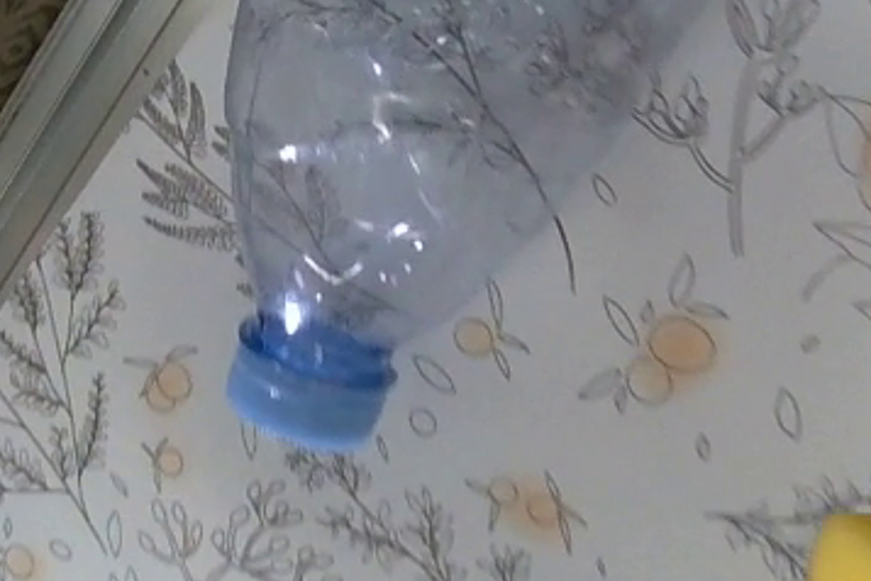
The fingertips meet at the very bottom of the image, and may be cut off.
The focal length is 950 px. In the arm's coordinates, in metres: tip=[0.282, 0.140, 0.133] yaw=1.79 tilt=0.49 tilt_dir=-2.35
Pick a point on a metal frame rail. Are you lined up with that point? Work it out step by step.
Metal frame rail: pixel (79, 103)
Spot straight below the gripper: (471, 354)
Error right in the image ≈ -0.100 m
Error up in the image ≈ 0.060 m
Image right, in the arm's axes = (cos(yaw), sin(yaw)) = (cos(1.79), sin(1.79)) = (-0.217, 0.976)
Image up, in the arm's axes = (-sin(yaw), cos(yaw)) = (-0.976, -0.217)
Move = error right · image right + error up · image up = -0.100 · (-0.217, 0.976) + 0.060 · (-0.976, -0.217) = (-0.037, -0.111) m
Goal = tip + move = (0.282, 0.140) + (-0.037, -0.111) = (0.245, 0.029) m
Distance to move = √((-0.037)² + (-0.111)²) = 0.117 m
Lined up (within 0.02 m)? 0.117 ≥ 0.02, so no
